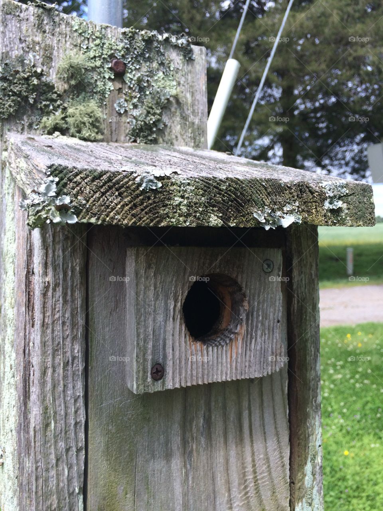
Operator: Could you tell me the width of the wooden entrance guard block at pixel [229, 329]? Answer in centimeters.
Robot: Approx. 8.6cm
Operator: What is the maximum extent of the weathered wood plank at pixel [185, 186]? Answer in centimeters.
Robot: Approx. 18.0cm
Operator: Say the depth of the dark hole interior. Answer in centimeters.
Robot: Approx. 45.9cm
